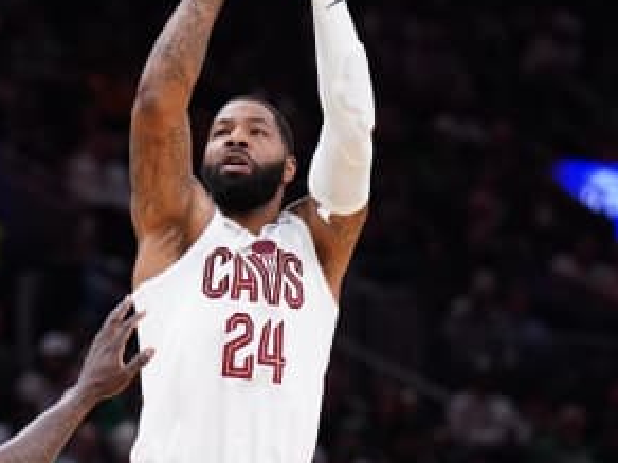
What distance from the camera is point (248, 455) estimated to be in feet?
20.6

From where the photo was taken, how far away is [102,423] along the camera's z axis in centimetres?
1563

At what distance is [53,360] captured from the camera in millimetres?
15706

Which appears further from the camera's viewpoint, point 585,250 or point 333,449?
point 585,250

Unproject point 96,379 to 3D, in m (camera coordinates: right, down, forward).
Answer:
(-0.55, 0.38, 5.97)

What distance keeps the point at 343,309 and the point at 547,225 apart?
425 centimetres

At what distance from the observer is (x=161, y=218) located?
6427 millimetres

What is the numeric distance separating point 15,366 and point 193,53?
365 inches

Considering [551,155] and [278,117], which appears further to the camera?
[551,155]

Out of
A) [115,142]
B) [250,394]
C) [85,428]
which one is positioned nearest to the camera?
[250,394]

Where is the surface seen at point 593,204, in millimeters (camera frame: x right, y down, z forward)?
(3131, -303, 25651)

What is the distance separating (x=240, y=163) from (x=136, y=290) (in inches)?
17.9

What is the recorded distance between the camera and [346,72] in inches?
254

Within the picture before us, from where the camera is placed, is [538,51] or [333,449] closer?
[333,449]

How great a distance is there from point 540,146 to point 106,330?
19.6 metres

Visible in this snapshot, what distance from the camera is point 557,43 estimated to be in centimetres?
2693

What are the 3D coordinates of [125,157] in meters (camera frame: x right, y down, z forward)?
(-1.63, -0.66, 20.71)

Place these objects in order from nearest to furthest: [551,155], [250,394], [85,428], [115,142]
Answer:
[250,394] → [85,428] → [115,142] → [551,155]

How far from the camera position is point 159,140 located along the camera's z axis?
6330 mm

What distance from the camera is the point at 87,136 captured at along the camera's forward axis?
20.9m

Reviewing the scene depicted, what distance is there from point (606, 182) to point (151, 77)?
19.8 metres

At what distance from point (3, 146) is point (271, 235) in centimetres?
1448

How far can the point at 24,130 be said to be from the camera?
21235 millimetres
